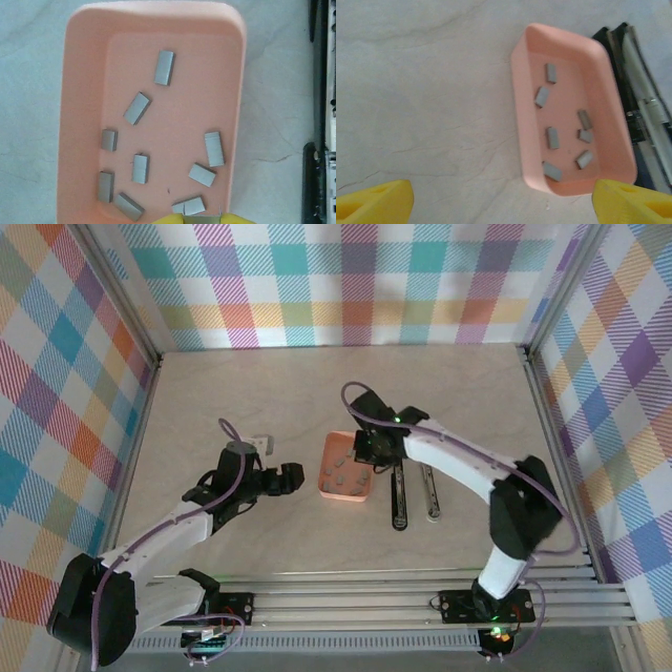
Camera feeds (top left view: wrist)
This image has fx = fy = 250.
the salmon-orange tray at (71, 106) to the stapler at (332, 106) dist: 18.5 cm
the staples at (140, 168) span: 2.4 cm
